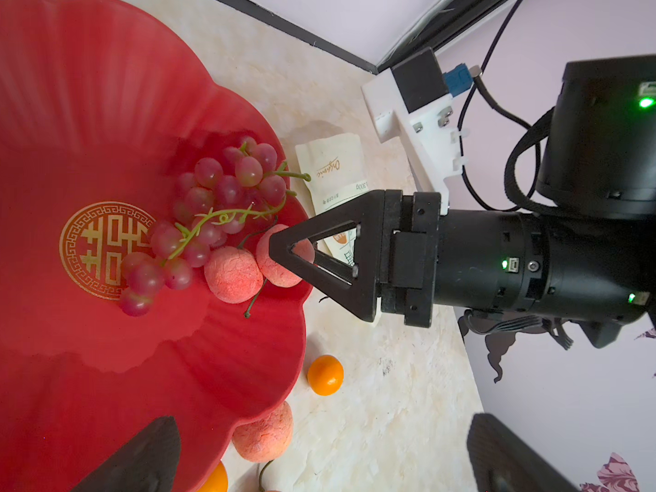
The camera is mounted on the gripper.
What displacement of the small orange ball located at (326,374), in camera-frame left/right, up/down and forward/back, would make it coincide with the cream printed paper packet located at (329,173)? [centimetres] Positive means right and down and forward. 0.5, -18.4, 7.8
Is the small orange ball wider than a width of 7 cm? no
